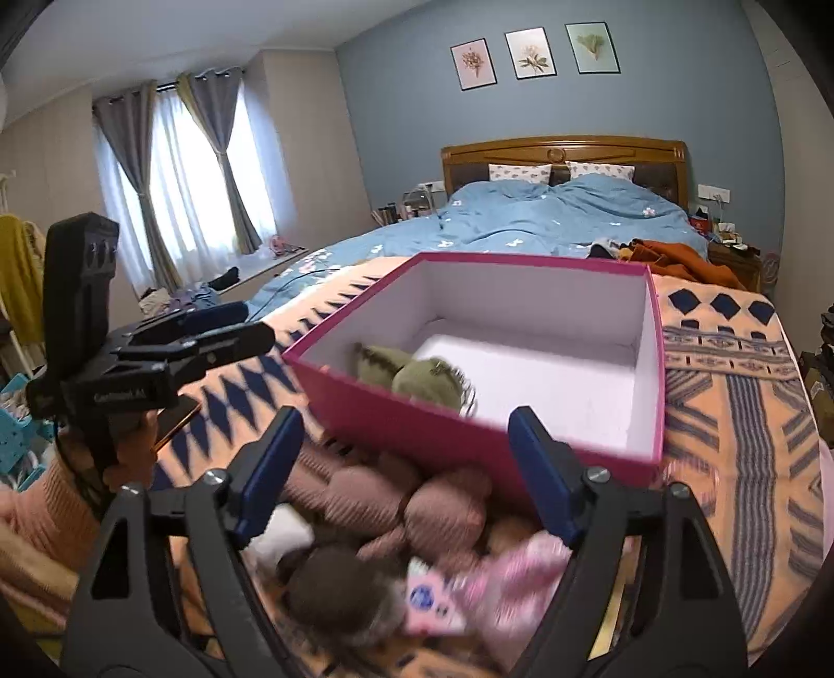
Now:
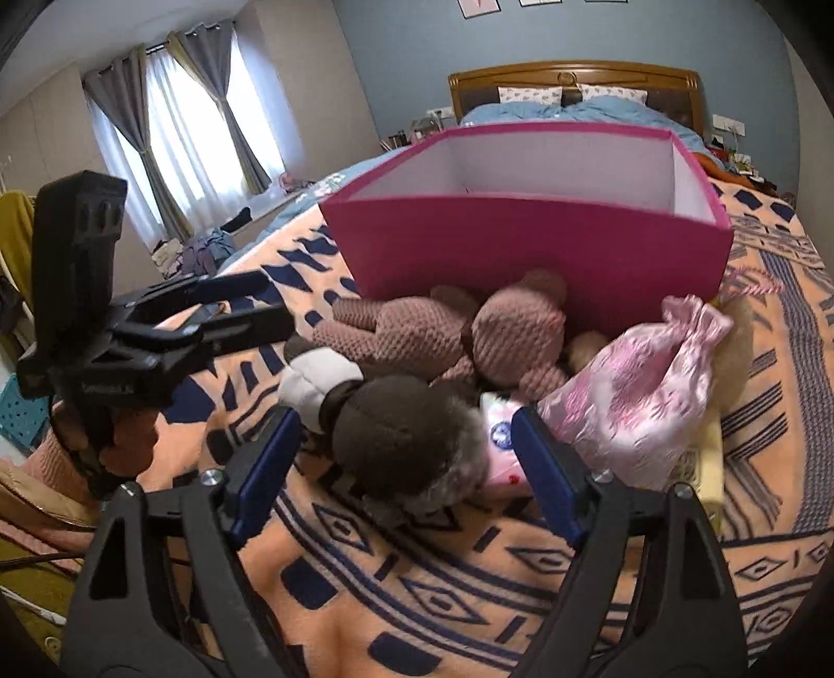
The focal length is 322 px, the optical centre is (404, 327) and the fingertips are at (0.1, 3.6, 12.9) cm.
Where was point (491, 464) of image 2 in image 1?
[407, 618]
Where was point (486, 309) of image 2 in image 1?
[415, 502]
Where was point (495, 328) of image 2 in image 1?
[421, 520]
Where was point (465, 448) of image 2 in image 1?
[383, 612]
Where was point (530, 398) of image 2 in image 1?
[446, 573]
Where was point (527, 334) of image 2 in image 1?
[447, 529]
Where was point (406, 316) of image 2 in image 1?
[352, 490]
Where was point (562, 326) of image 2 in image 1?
[479, 524]
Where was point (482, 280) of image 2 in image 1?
[423, 459]
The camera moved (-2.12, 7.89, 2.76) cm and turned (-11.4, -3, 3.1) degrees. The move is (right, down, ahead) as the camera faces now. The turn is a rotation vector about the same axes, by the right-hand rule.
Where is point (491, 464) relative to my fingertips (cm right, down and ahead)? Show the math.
Same point in image 1: (407, 618)
Lens distortion: significant, but it mostly cancels in the depth
Without the rotation = (407, 618) rotated by (11.4, 3, -3.1) degrees = (434, 518)
Shift in x = 434 - 491 = -57 px
Pixels from centre = 434 - 404 = 30 px
Depth = (focal length · move right - pixels from centre · move ahead) / shift = (322 · (-2.12) - 30 · 2.76) / (-57) = (-682.64 - 82.8) / (-57) = -765.44 / (-57) = 13.4 cm
Right of the camera ≈ 4.0 cm
Down from the camera ≈ 6.3 cm
From the fingertips = (right, down, depth) - fingertips = (4.0, 6.3, 13.4) - (0.1, 3.6, 12.9) = (3.9, 2.7, 0.5) cm
Would the fingertips close on that exact spot? no
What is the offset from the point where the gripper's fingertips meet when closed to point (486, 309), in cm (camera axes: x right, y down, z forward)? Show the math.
Same point in image 1: (415, 502)
Lens distortion: too large to triangulate
Depth by eye ≈ 16.5 cm
Right of the camera = (x - centre x) · depth / focal length = (486 - 404) · 16.5 / 322 = 4.2 cm
Down from the camera = (y - centre y) · depth / focal length = (309 - 327) · 16.5 / 322 = -0.9 cm
From the fingertips = (right, down, depth) - fingertips = (4.2, -0.9, 16.5) - (0.1, 3.6, 12.9) = (4.1, -4.5, 3.6) cm
Would the fingertips close on that exact spot? no
